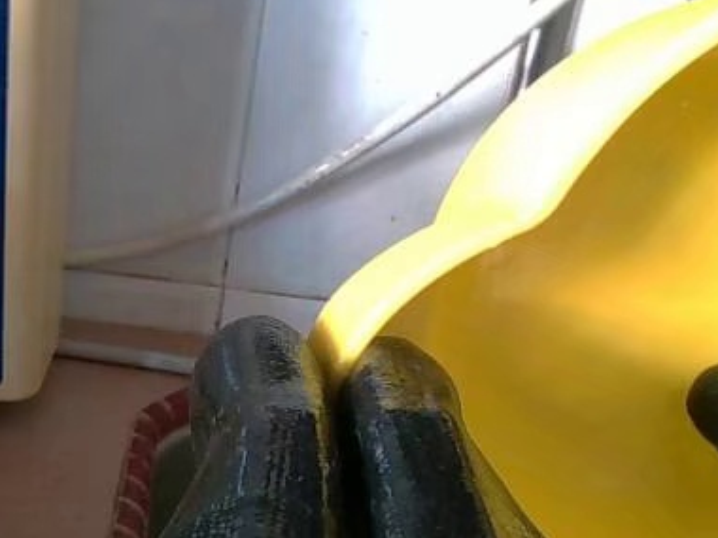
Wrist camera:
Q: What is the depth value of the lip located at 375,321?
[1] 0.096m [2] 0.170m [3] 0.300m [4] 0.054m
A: 1
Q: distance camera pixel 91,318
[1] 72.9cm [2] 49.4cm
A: 2
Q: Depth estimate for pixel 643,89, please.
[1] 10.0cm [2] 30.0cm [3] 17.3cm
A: 1
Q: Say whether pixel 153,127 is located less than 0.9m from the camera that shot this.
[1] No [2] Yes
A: 2
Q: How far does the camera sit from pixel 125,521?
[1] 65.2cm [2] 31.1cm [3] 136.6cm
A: 2
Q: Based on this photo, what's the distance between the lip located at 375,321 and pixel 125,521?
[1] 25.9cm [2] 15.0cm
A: 1
